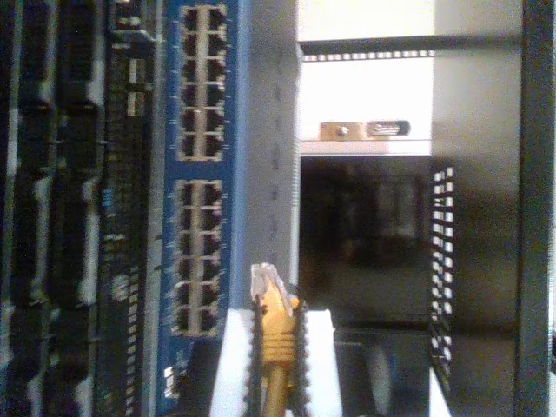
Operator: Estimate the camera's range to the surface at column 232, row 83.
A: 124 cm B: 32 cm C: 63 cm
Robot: B
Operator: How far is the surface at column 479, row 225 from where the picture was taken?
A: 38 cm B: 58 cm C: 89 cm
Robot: A
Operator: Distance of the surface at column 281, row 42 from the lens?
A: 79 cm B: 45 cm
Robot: B
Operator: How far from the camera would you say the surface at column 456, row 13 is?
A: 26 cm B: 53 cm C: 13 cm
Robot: B
